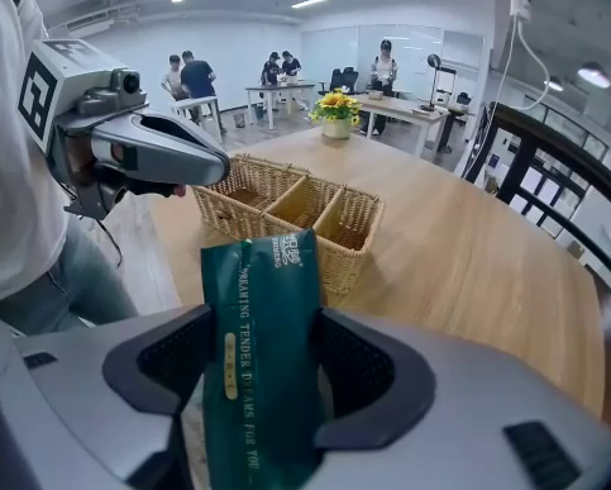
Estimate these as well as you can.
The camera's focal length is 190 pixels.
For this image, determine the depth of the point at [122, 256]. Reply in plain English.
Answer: Looks like 110.4 cm.
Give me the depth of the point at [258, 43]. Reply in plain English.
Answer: 341.3 cm, roughly.
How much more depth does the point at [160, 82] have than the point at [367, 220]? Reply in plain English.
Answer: By about 227.2 cm.
